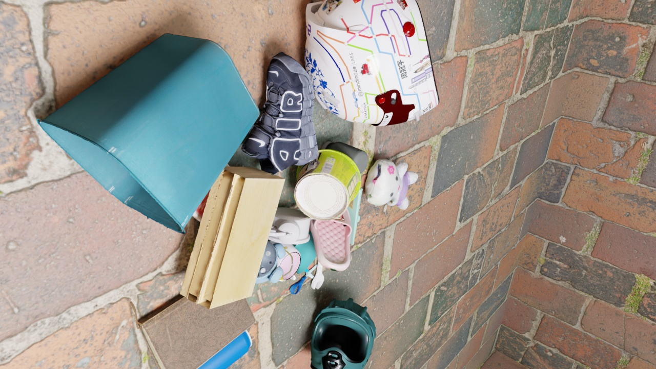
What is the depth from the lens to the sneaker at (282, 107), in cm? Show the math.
Opposite edges: (299, 63), (263, 170)
Physical size across the view ~ 21.6 cm
Apparent size = sqrt((299 - 263)**2 + (170 - 63)**2) = 113 px
Focal length ~ 470 px
Depth = focal length * physical size / apparent size = 470 * 21.6 / 113 = 89.8 cm
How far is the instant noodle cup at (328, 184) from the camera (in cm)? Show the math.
Opposite edges: (328, 149), (328, 220)
Physical size across the view ~ 15.4 cm
Apparent size = 220 - 149 = 71 px
Depth = focal length * physical size / apparent size = 470 * 15.4 / 71 = 101.9 cm
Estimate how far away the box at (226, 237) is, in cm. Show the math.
Opposite edges: (252, 168), (211, 307)
Physical size across the view ~ 26.9 cm
Apparent size = sqrt((252 - 211)**2 + (307 - 168)**2) = 145 px
Depth = focal length * physical size / apparent size = 470 * 26.9 / 145 = 87.2 cm
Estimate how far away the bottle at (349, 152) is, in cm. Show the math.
Opposite edges: (324, 143), (366, 168)
Physical size across the view ~ 11.4 cm
Apparent size = sqrt((366 - 324)**2 + (168 - 143)**2) = 49 px
Depth = focal length * physical size / apparent size = 470 * 11.4 / 49 = 109.3 cm
